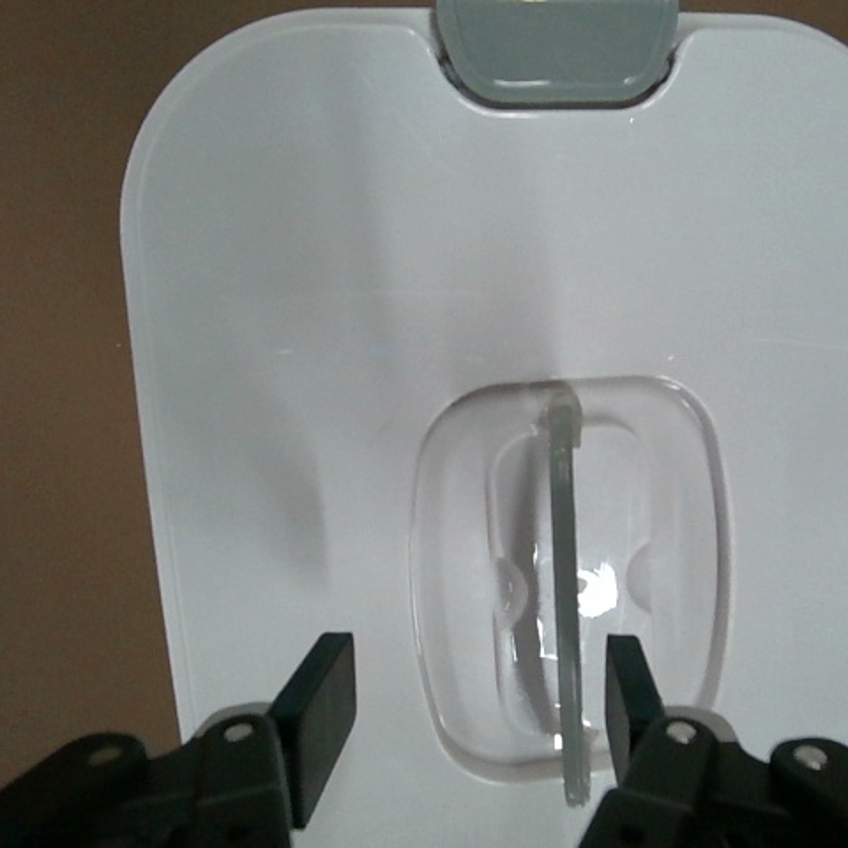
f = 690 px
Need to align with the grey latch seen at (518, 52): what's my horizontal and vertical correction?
Right: 1.0 centimetres, up: 15.9 centimetres.

